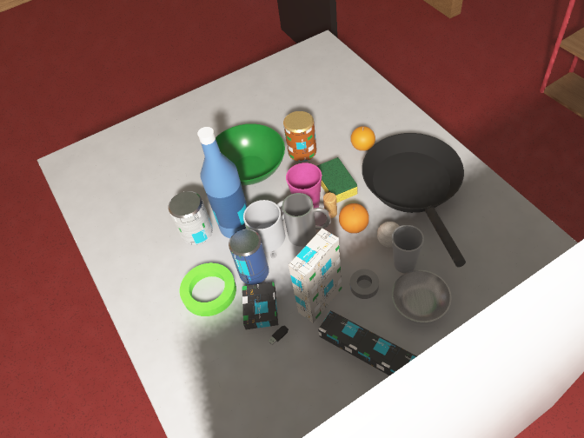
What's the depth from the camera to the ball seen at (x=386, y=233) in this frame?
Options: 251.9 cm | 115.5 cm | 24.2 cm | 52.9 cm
115.5 cm

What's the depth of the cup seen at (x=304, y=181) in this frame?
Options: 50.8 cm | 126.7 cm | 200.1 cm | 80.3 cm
126.7 cm

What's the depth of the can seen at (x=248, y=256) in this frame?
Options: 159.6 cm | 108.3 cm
108.3 cm

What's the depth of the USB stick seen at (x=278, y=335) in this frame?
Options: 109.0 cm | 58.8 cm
109.0 cm

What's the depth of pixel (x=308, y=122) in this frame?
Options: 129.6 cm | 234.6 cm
129.6 cm

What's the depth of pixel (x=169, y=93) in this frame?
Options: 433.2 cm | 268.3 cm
268.3 cm

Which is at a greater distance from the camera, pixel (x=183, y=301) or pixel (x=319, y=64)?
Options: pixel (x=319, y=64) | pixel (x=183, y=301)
pixel (x=319, y=64)

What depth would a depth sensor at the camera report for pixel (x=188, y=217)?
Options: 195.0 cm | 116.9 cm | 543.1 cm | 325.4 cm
116.9 cm

